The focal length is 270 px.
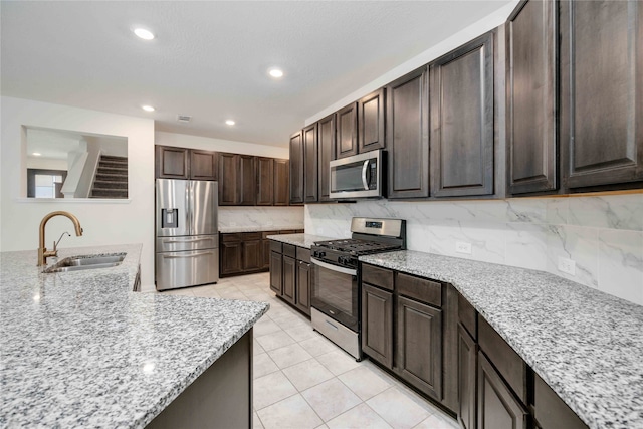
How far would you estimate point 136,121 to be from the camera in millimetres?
3998

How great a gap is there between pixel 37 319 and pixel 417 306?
6.10 ft

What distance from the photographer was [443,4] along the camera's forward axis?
182 centimetres

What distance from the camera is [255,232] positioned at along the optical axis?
5.30 meters

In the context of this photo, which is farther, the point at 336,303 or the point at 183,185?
the point at 183,185

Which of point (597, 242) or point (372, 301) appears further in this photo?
point (372, 301)

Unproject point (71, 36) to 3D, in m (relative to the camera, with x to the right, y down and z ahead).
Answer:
(-1.98, -1.41, 2.15)

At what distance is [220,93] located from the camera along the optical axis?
3.24 m

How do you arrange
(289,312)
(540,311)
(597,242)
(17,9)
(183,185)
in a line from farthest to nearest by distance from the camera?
(183,185) → (289,312) → (17,9) → (597,242) → (540,311)

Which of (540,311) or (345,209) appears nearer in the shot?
(540,311)

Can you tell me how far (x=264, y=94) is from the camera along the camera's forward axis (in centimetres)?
328

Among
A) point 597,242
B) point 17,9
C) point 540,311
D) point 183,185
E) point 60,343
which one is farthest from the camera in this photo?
point 183,185

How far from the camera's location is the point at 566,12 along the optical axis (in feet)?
3.49

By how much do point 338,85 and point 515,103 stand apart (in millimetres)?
1996

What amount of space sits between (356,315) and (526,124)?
177cm

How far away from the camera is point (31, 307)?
1.12m

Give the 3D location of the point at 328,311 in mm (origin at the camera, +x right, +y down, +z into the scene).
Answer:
(64, 954, 2652)

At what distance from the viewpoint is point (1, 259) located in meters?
2.09

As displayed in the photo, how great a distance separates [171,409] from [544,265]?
2082mm

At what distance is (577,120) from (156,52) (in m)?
2.96

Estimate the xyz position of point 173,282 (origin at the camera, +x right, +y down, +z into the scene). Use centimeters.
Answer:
(-233, 107, 425)

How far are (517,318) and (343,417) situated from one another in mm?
1259

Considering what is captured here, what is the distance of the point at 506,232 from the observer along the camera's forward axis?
190 centimetres
